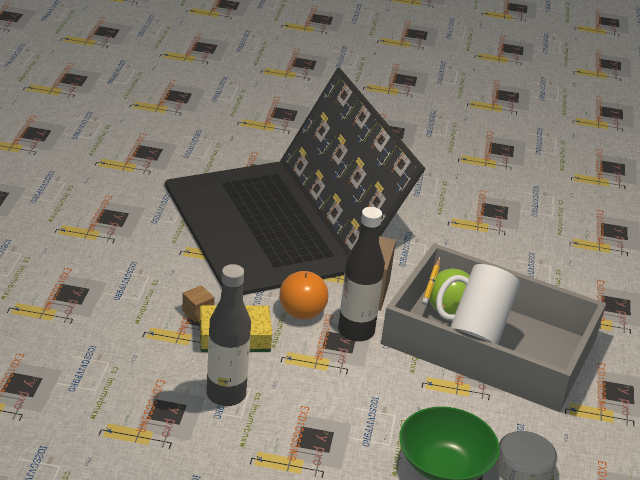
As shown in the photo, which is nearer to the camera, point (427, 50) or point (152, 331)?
point (152, 331)

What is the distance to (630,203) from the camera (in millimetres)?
2416

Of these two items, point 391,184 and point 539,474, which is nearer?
point 539,474

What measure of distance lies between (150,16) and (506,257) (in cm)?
108.7

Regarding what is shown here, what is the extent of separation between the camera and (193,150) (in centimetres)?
243.5

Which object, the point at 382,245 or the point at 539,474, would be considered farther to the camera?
the point at 382,245

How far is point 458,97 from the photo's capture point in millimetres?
2688

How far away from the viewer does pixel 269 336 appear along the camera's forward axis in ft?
6.454

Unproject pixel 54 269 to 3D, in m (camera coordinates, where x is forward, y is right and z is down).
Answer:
(2.108, -0.440, 0.049)

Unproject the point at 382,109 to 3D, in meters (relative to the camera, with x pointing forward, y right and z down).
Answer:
(2.621, 0.129, -0.269)

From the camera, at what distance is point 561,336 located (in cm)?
207.5

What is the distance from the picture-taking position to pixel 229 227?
2.224 meters

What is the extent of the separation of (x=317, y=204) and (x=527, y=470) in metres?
0.700

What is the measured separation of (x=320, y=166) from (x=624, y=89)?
0.840 metres

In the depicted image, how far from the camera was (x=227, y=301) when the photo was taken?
70.26 inches

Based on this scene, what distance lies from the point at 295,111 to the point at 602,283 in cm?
74.1

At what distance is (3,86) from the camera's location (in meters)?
2.566
